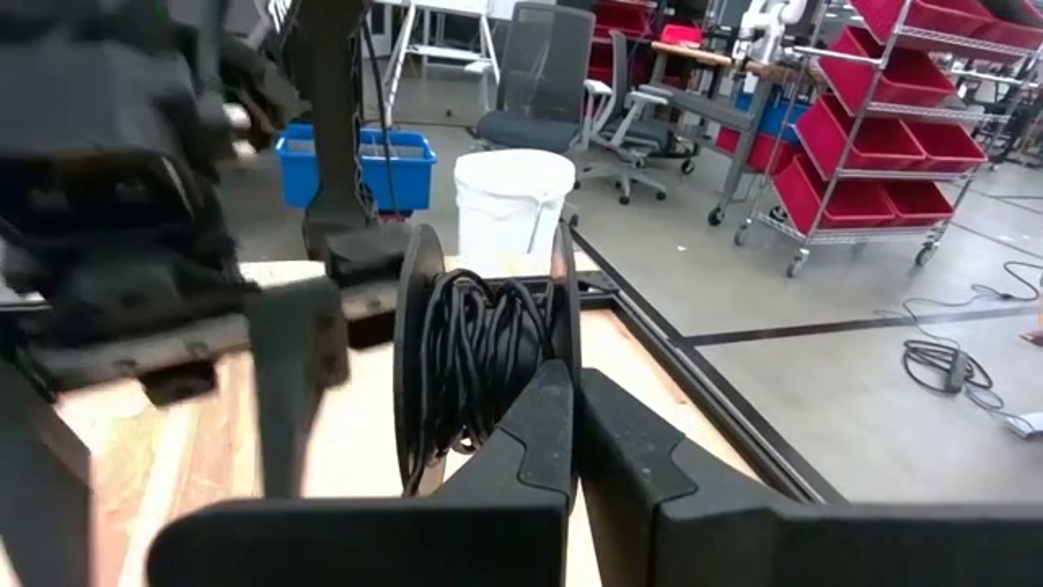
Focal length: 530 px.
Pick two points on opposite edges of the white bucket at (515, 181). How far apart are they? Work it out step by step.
True span: about 37.1 cm
Edge pixels: (458, 212), (559, 212)
Span in pixels = 559 - 458 = 101 px
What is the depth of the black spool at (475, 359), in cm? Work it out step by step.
True span: about 3.8 cm
Edge pixels: (394, 360), (579, 358)
Span in pixels = sqrt((579 - 394)^2 + (360 - 358)^2) = 185 px
Distance from the camera = focal length * true span / span in pixels = 530 * 3.8 / 185 = 10.9 cm
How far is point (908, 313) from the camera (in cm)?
267.0
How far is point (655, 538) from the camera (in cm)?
6.0
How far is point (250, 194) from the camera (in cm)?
272.1
